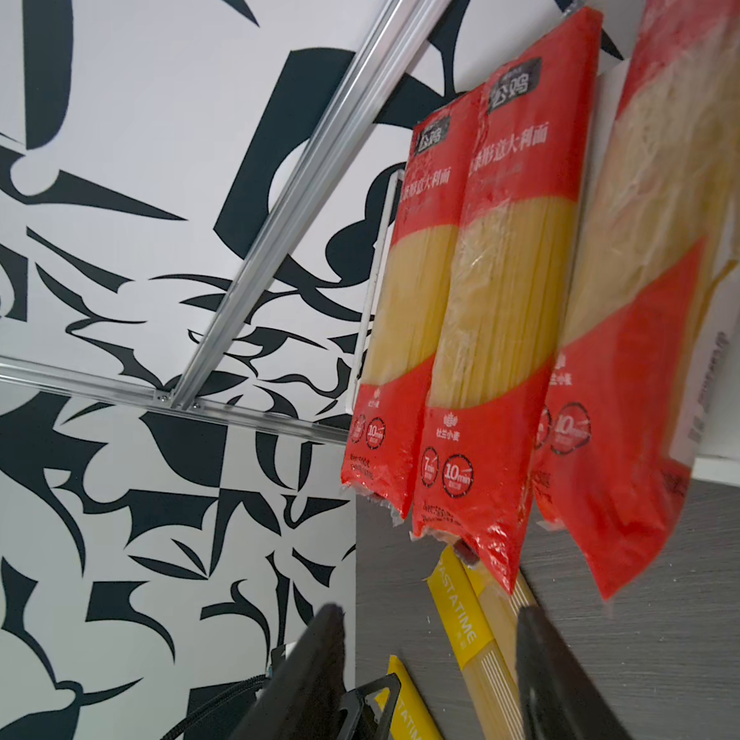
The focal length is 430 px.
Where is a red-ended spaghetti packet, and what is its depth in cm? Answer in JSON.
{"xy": [387, 414], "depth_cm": 29.5}
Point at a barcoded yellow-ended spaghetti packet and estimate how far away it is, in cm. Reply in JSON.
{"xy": [412, 727], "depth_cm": 66.9}
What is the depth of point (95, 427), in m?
0.780
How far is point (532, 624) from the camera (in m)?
0.083
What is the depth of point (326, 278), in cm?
60.2
